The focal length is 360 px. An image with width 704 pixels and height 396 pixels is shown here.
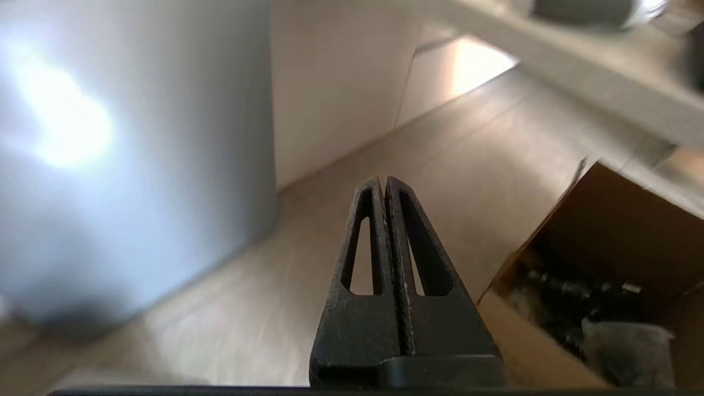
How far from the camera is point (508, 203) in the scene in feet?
4.468

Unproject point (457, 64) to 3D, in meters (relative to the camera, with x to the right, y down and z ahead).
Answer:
(0.432, -0.553, 1.449)

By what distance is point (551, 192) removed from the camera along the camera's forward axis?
1418 mm

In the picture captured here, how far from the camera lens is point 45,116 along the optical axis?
0.517 metres

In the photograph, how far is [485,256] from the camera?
3.903 ft

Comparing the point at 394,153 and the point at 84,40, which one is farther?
the point at 394,153

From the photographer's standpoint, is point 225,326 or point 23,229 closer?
point 23,229

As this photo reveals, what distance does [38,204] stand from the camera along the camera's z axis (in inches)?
22.87

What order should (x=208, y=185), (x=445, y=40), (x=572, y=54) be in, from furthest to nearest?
(x=445, y=40)
(x=208, y=185)
(x=572, y=54)

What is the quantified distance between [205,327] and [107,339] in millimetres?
234

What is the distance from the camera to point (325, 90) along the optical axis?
39.59 inches

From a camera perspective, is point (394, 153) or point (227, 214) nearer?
point (227, 214)

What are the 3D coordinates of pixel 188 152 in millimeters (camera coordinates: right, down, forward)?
(-331, -97, 719)

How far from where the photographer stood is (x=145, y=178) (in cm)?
68.7

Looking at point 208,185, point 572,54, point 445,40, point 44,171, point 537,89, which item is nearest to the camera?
point 572,54

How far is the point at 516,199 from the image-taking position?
1379 mm

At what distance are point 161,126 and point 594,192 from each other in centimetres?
105.8

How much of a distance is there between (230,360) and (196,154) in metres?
0.527

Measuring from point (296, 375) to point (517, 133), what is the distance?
1426 mm

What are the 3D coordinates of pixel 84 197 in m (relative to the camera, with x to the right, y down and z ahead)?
(-0.471, -0.005, 0.626)

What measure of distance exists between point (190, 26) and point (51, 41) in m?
0.188

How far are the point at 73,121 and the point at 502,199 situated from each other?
1312mm

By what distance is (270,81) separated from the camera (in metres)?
0.754
